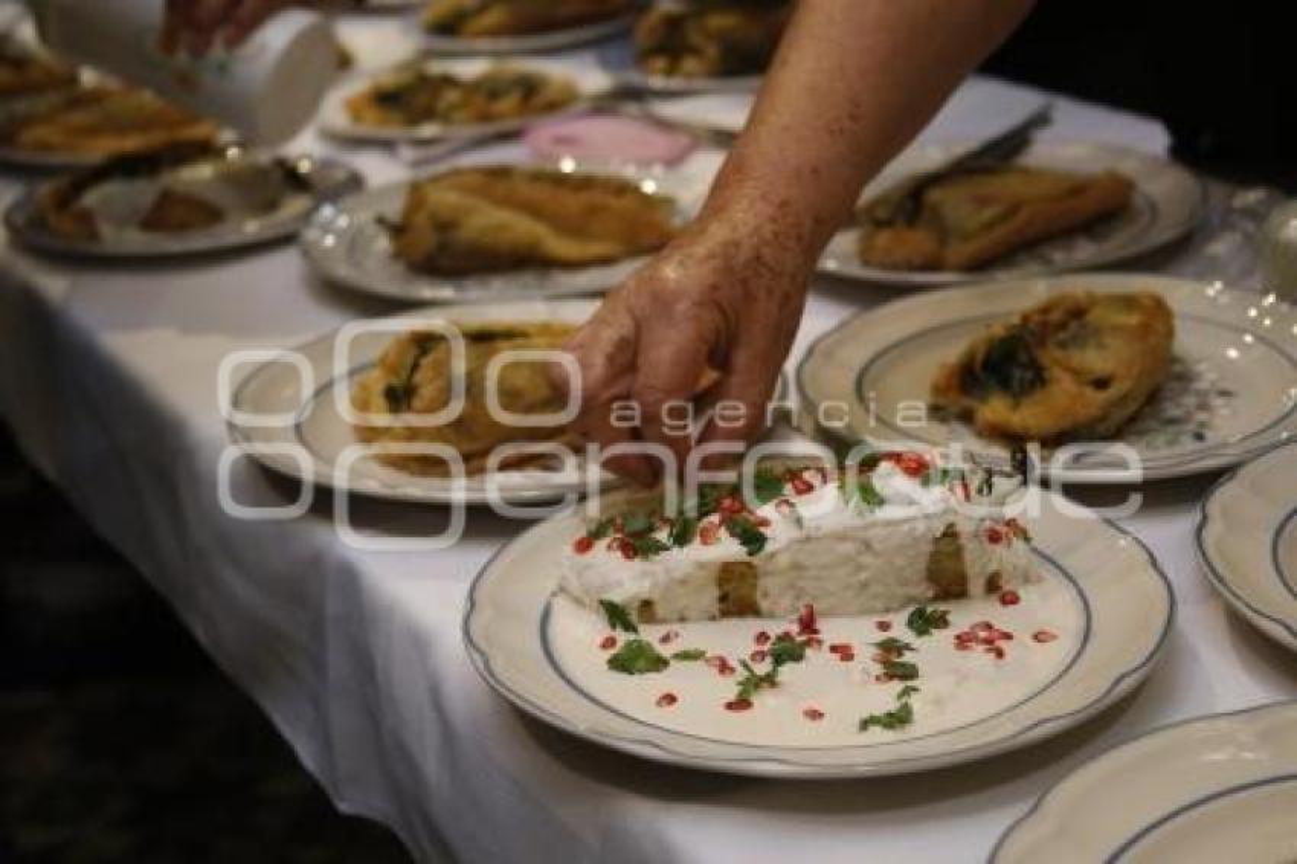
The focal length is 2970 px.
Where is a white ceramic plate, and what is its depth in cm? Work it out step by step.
Location: (775, 727)
Edge pixels: (482, 672), (1160, 648)
Apparent size = √((1160 - 482)² + (672 - 648)²) = 678 px
Physical size ≈ 26.0 cm
Distance from the camera = focal length · physical size / apparent size = 2970 · 26.0 / 678 = 113.9 cm
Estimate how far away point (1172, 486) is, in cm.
131.0
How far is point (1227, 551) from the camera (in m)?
1.176
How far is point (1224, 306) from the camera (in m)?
1.456
